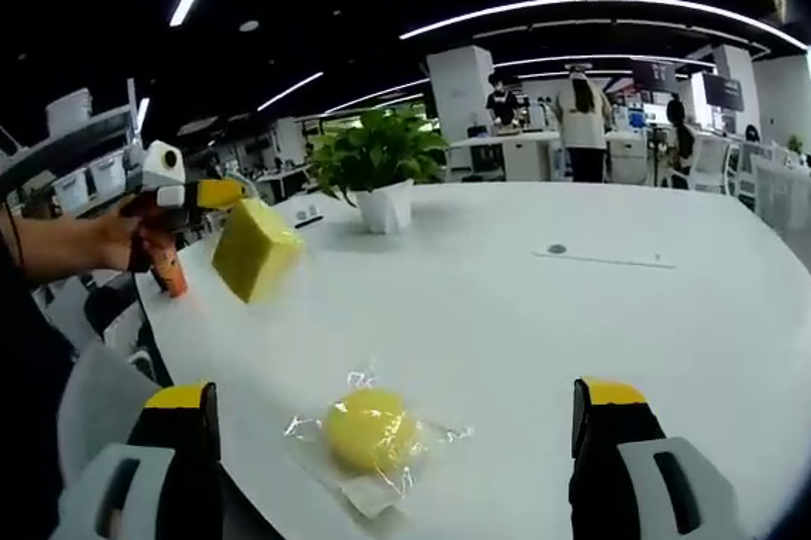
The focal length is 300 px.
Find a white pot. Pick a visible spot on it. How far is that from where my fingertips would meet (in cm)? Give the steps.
Where the fingertips would meet: at (420, 376), depth ≈ 12.8 cm
White pot: at (385, 208), depth ≈ 76.9 cm
Ahead = object depth - fingertip depth = 76.9 - 12.8 = 64.1 cm
Right of the fingertips ≈ -3.8 cm
Down from the fingertips ≈ -17.2 cm
Straight-line distance = √(ahead² + right² + down²) = √(64.1² + (-3.8)² + (-17.2)²) = 66.5 cm
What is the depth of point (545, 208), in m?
0.743
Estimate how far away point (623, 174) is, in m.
2.264
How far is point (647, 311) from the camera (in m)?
0.300
